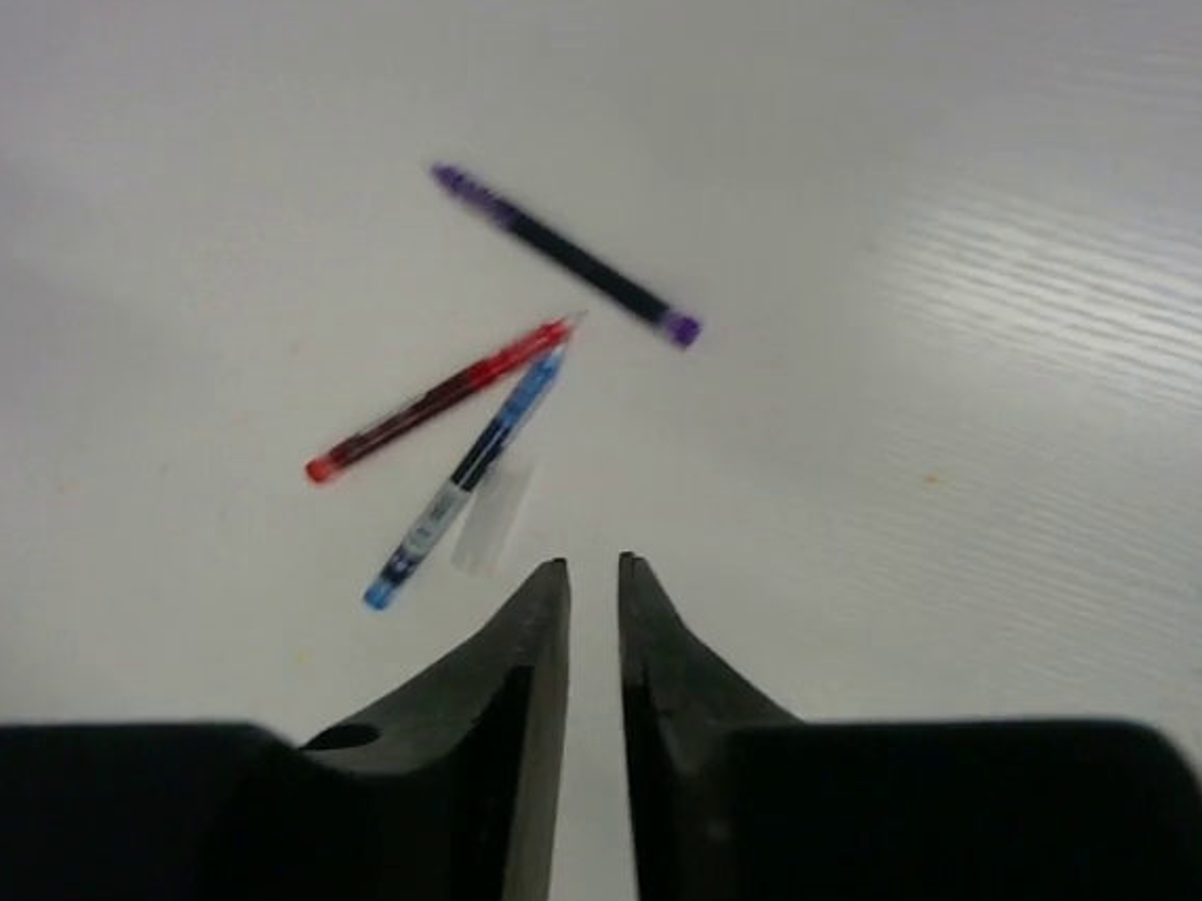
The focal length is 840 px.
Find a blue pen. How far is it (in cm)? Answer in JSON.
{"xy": [443, 508], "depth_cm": 29.5}
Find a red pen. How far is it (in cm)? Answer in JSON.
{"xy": [481, 375], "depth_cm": 29.0}
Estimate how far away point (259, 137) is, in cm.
31.8
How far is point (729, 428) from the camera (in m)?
0.269
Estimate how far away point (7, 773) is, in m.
0.033
